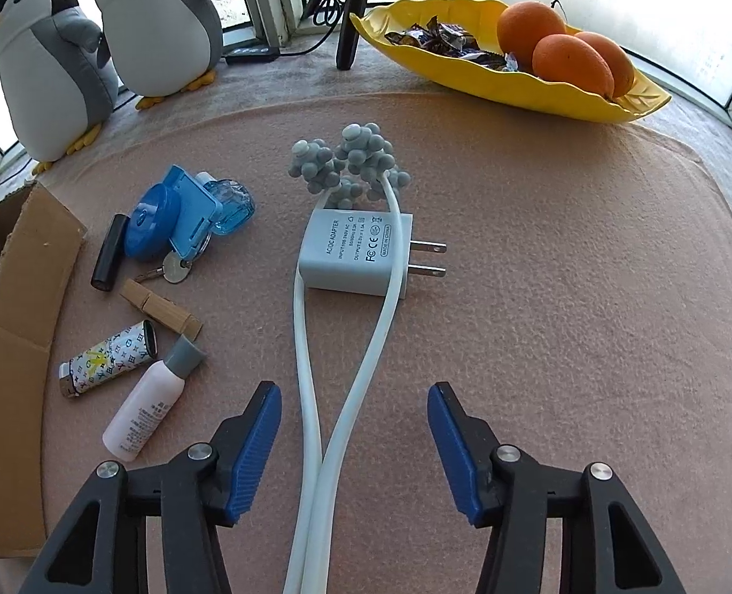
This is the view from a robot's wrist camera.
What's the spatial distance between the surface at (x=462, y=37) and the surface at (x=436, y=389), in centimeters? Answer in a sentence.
The vector from the surface at (x=462, y=37) to the surface at (x=436, y=389) has a length of 28.1 centimeters.
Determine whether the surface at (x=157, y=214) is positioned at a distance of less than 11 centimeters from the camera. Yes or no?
No
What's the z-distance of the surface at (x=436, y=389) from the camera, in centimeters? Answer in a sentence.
Seen from the camera, the surface at (x=436, y=389) lies at a depth of 10.9 centimeters.
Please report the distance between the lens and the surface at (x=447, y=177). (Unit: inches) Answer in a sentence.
The z-distance from the camera to the surface at (x=447, y=177) is 7.2 inches.
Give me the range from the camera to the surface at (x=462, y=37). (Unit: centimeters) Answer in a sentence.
Relative to the camera, the surface at (x=462, y=37) sits at a depth of 21.0 centimeters.
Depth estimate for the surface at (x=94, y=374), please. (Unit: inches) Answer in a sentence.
From the lens, the surface at (x=94, y=374) is about 5.2 inches away.
